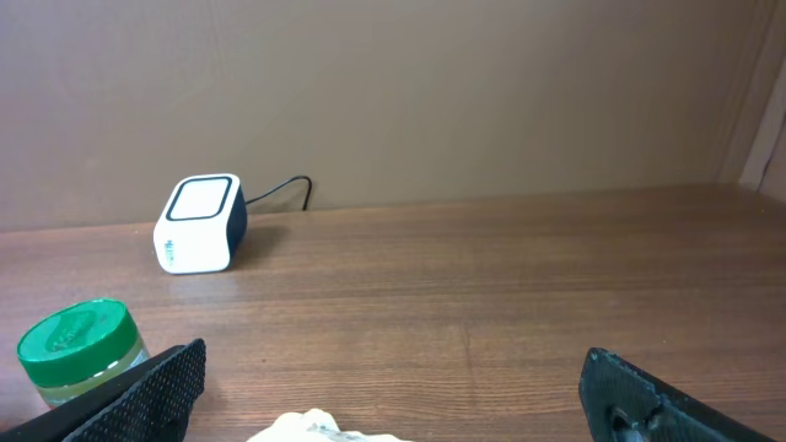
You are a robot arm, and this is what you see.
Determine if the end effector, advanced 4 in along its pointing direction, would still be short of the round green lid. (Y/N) Y
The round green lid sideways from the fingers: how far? About 8.1 in to the left, I think.
